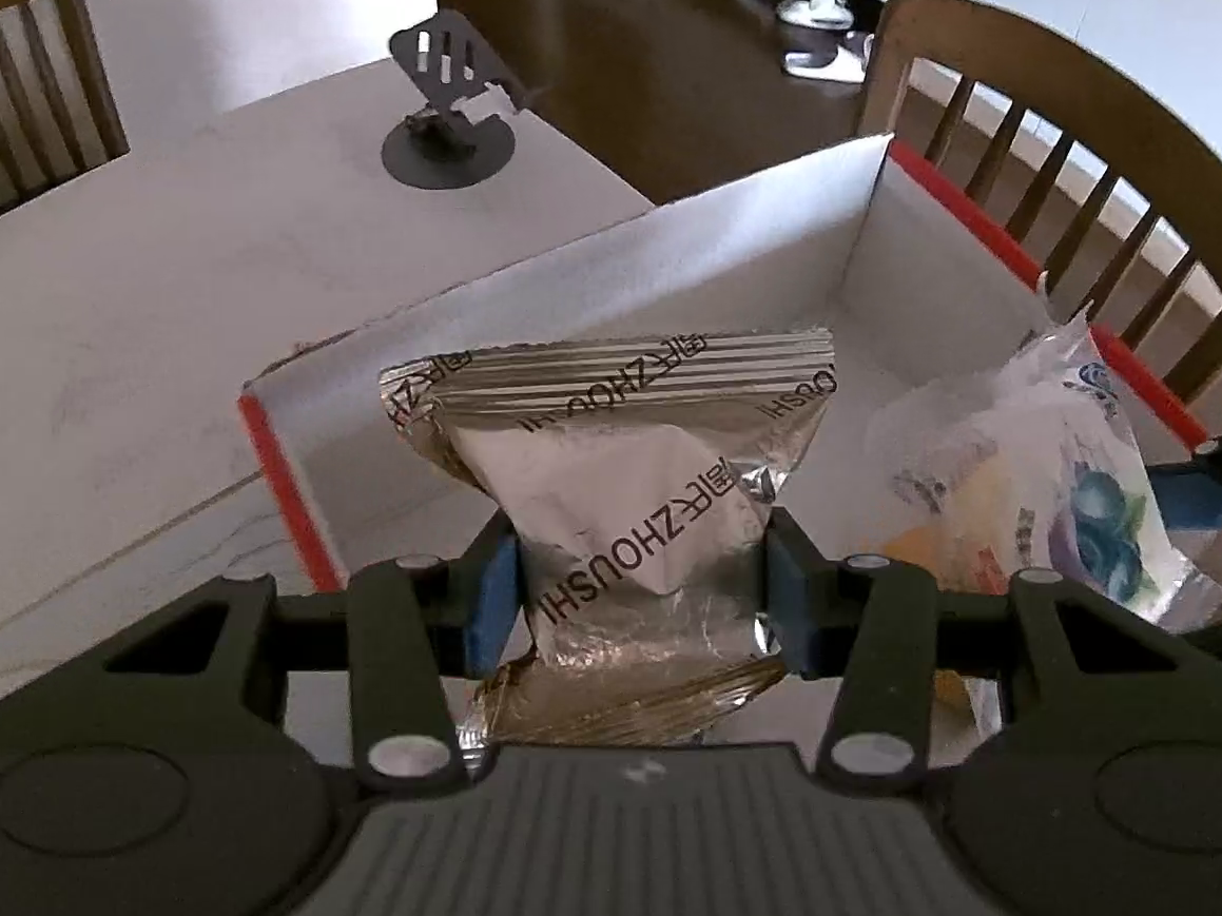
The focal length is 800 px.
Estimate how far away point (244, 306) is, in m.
0.38
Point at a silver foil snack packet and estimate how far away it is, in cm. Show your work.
Pixel: (635, 463)
Opposite edges: (605, 340), (626, 694)
Size in the image = sqrt((626 - 605)^2 + (694 - 340)^2) = 355 px
Actual size: about 6.0 cm
Depth = focal length * actual size / size in the image = 800 * 6.0 / 355 = 13.5 cm
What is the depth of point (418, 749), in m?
0.06
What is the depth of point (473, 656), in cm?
9.9
